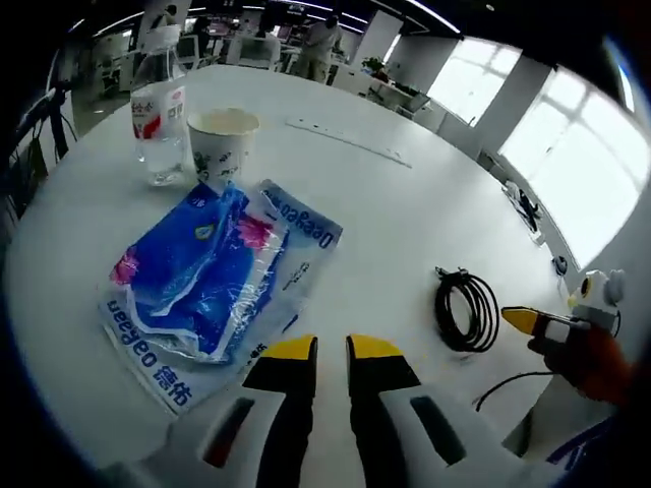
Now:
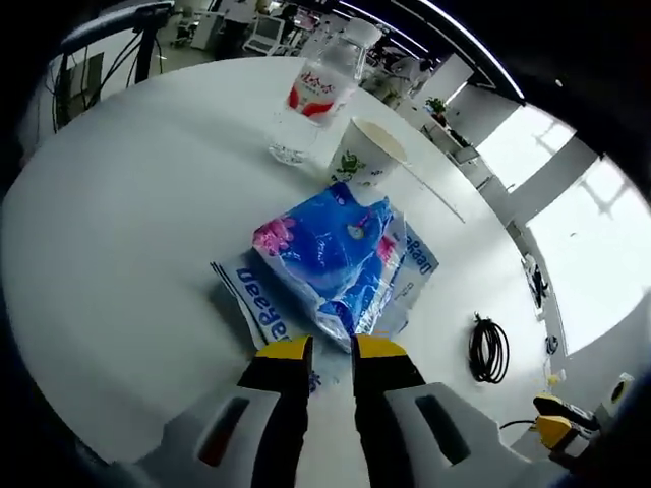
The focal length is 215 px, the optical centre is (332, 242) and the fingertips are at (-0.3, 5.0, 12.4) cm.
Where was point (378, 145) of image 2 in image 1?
[207, 132]
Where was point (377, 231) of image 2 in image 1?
[222, 222]
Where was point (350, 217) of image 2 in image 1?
[203, 216]
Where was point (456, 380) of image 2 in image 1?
[426, 358]
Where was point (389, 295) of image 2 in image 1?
[264, 287]
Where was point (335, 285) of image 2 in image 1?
[164, 299]
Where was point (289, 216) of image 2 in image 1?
[138, 242]
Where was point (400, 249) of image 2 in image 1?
[281, 229]
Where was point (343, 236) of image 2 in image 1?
[188, 241]
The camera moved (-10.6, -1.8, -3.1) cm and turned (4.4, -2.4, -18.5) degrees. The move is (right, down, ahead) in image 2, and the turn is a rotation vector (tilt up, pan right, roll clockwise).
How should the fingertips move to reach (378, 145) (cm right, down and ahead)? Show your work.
Same point in image 1: (207, 132)
Lens distortion: too large to triangulate
Depth ≈ 18.0 cm
Right of the camera ≈ 4.3 cm
Down from the camera ≈ -8.8 cm
Offset = (right, down, depth) − fingertips = (4.3, -8.8, 18.0) − (-0.3, 5.0, 12.4) = (4.6, -13.8, 5.6) cm
Between the fingers? no
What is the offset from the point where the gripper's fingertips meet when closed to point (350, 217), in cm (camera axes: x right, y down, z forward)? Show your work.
Same point in image 1: (203, 216)
Lens distortion: too large to triangulate
Depth ≈ 18.9 cm
Right of the camera = (x − centre x) × depth / focal length = (350 − 332) × 18.9 / 215 = 1.6 cm
Down from the camera = (y − centre y) × depth / focal length = (217 − 242) × 18.9 / 215 = -2.2 cm
Offset = (right, down, depth) − fingertips = (1.6, -2.2, 18.9) − (-0.3, 5.0, 12.4) = (1.9, -7.2, 6.5) cm
Between the fingers? no
